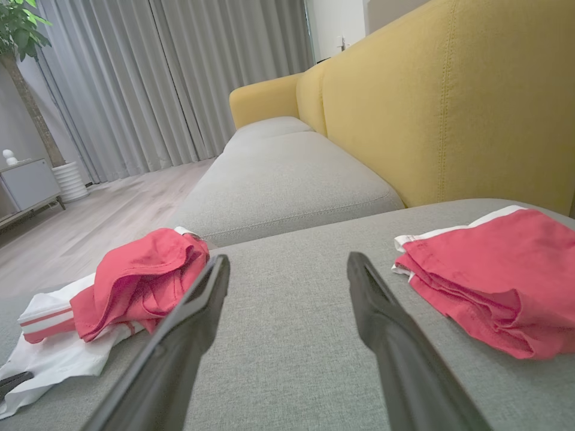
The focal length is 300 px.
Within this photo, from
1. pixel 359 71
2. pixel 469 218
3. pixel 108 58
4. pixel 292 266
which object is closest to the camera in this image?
pixel 292 266

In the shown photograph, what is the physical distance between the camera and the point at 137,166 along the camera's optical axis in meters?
3.597

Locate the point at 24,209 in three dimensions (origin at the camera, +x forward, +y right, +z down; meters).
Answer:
(2.236, -2.048, -0.052)

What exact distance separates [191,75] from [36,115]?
1.532m

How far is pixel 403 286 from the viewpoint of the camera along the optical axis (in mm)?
275

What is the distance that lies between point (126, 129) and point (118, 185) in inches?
28.01

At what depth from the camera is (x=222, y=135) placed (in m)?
3.552

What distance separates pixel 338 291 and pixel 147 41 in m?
3.783

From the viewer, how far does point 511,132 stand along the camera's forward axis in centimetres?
51.1

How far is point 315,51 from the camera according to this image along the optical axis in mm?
3072

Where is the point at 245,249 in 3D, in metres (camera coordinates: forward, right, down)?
(0.420, -0.060, 0.050)

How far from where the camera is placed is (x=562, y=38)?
0.464 meters

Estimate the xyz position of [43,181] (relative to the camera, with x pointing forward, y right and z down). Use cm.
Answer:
(246.8, -207.5, -29.0)

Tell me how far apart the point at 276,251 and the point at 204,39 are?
3506mm

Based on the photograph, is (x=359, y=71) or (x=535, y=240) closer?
(x=535, y=240)

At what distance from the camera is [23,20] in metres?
2.469

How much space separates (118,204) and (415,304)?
104.97 inches

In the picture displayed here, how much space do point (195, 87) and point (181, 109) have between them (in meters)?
0.293

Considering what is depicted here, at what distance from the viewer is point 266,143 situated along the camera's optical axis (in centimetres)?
135.5

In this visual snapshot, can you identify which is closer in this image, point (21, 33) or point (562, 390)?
point (562, 390)

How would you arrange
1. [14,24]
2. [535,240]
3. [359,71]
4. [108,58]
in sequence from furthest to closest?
1. [108,58]
2. [14,24]
3. [359,71]
4. [535,240]

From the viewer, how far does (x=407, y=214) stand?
44.6cm

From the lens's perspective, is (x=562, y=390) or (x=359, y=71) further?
(x=359, y=71)
